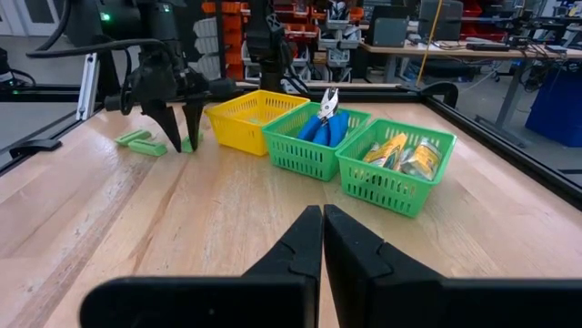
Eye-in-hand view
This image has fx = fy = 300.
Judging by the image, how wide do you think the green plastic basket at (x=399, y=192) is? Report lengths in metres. 0.116
